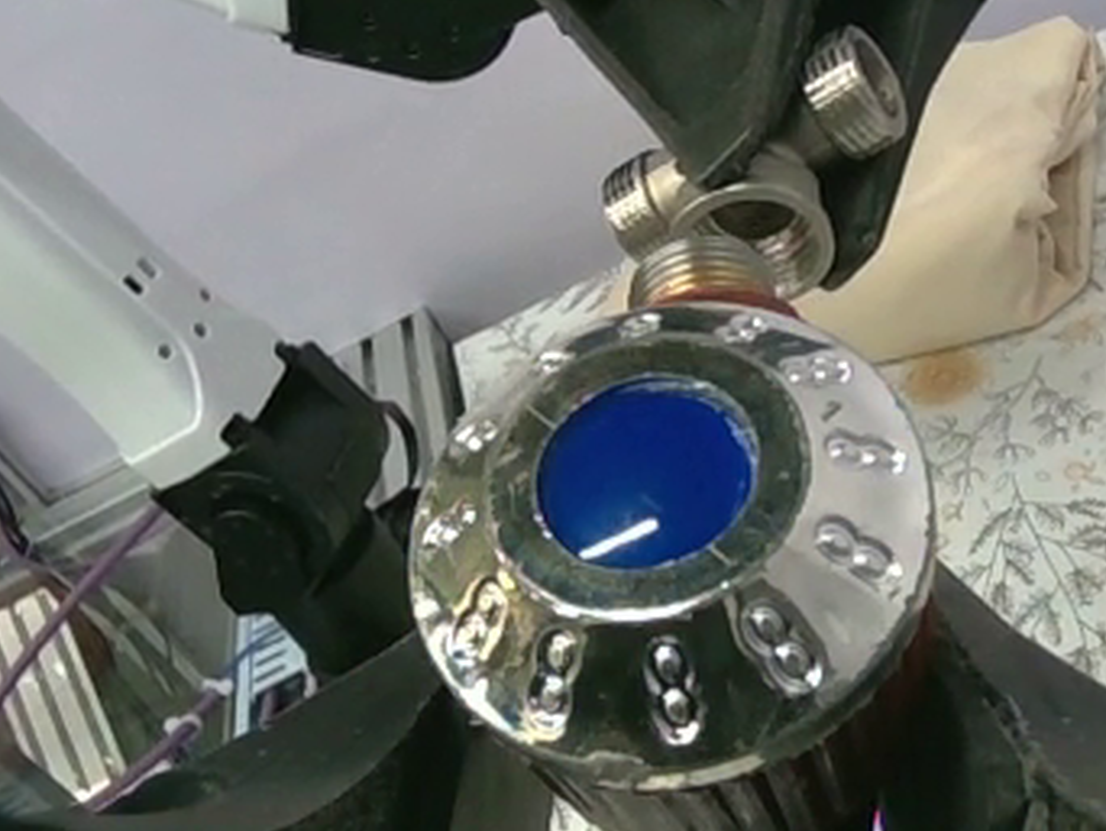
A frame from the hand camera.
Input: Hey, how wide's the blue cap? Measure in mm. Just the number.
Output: 15
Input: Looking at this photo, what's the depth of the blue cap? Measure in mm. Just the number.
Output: 83
